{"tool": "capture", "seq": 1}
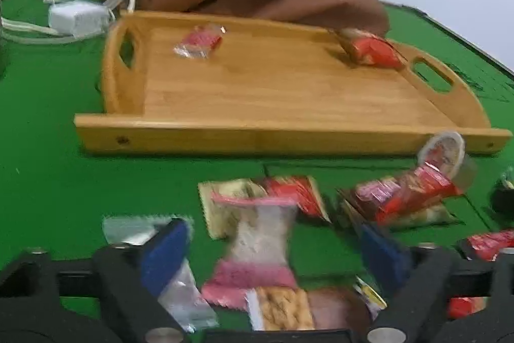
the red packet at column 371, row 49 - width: 3.9 cm
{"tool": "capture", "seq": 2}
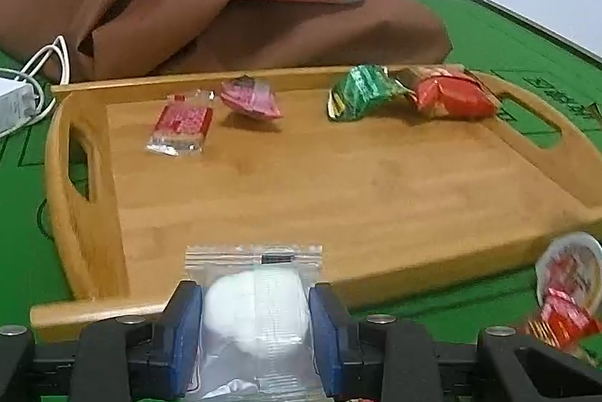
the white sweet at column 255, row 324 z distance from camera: 13.8 cm
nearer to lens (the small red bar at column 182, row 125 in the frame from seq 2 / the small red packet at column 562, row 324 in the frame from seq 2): The small red packet
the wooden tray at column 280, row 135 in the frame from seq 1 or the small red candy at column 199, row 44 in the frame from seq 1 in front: The wooden tray
